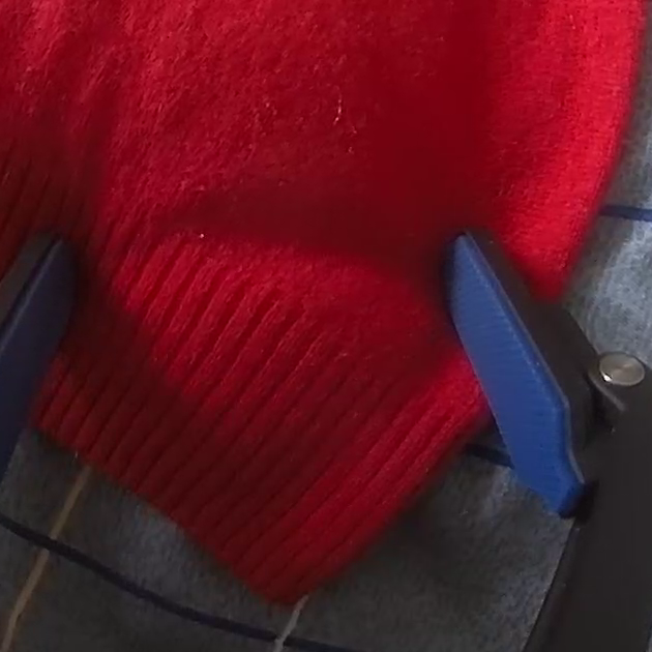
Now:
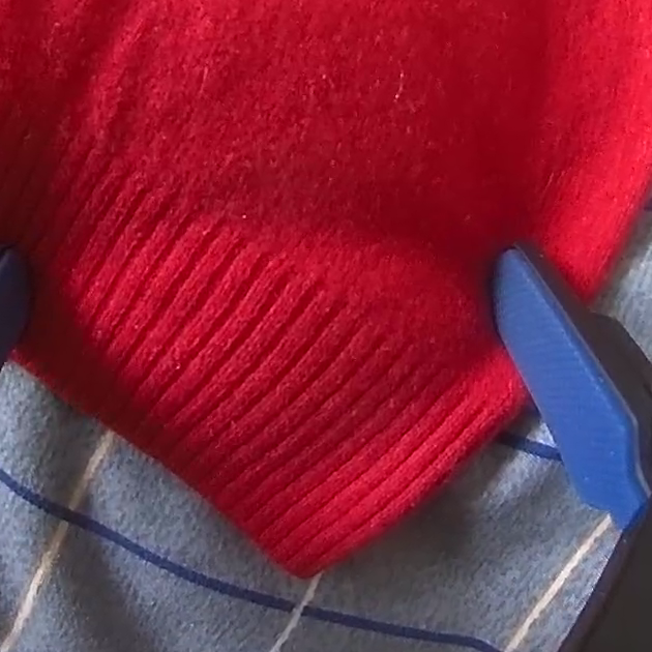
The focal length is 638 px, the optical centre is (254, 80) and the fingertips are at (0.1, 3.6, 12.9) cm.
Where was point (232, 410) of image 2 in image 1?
[199, 430]
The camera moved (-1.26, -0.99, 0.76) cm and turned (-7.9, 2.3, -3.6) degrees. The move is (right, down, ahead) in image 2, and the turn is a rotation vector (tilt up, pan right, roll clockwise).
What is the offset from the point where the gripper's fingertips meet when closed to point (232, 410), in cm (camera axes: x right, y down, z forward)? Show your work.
Match in image 1: (199, 430)
Lens distortion: large, but it mostly cancels out here
Corrected for the turn = (199, 430) rotated by (7.9, -2.3, 3.6) degrees = (159, 320)
Disparity in y = 320 - 410 = -90 px
Pixels from centre = 320 - 80 = 240 px
Depth = (focal length · move down - pixels from centre · move ahead) / disparity = (638 · (-0.99) - 240 · 0.76) / (-90) = (-631.62 - 182.4) / (-90) = -814.02 / (-90) = 9.0 cm
Right of the camera ≈ -0.3 cm
Down from the camera ≈ 5.2 cm
From the fingertips = (right, down, depth) - fingertips = (-0.3, 5.2, 9.0) - (0.1, 3.6, 12.9) = (-0.4, 1.6, -3.9) cm
Would the fingertips close on that exact spot? maybe
